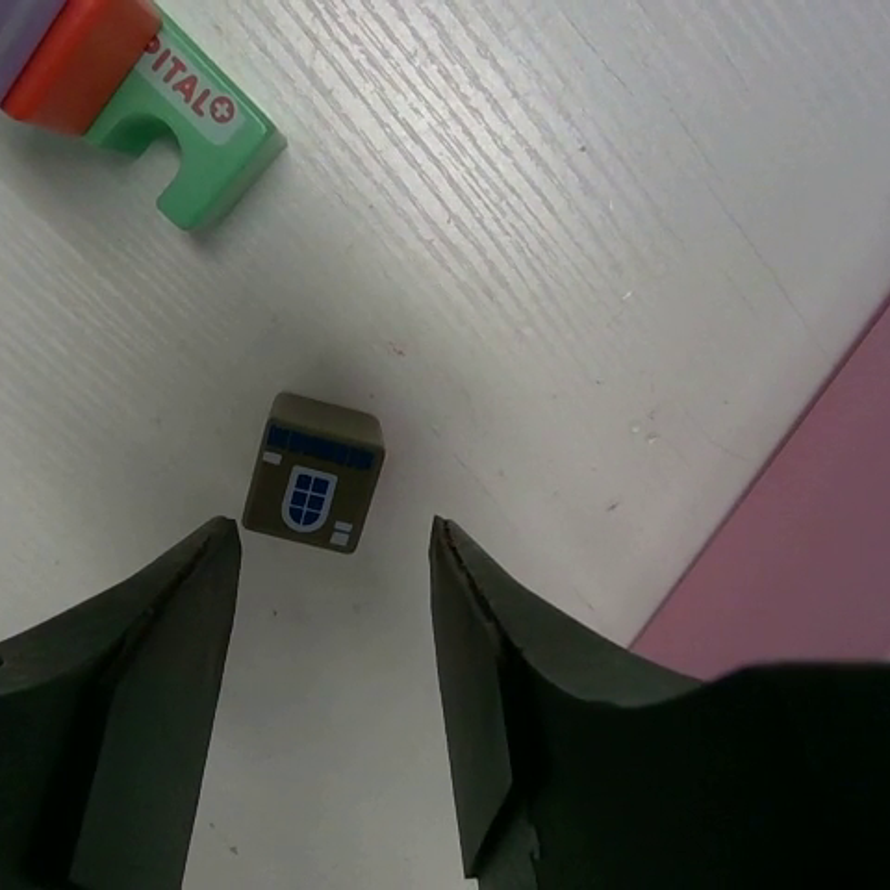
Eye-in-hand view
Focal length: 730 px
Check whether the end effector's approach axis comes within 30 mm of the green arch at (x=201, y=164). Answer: no
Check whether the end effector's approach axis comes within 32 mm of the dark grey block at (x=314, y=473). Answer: yes
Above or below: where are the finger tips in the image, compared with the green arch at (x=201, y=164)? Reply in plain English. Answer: The finger tips appear below the green arch at (x=201, y=164) in the image.
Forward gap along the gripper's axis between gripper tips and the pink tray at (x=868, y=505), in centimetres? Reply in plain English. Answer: The forward distance from the fingertips along the gripper's pointing direction to the pink tray at (x=868, y=505) is 1.5 cm.
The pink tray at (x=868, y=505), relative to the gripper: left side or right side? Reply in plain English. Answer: Relative to the gripper, the pink tray at (x=868, y=505) is on the right.
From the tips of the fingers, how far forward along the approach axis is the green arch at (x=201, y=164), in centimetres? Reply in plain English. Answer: For the fingertips to be even with the green arch at (x=201, y=164), the arm must advance 6.2 cm.
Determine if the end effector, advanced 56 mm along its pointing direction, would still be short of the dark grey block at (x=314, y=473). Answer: no
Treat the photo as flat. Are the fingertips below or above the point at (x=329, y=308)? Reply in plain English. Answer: In the photo, the fingertips are below the point at (x=329, y=308).
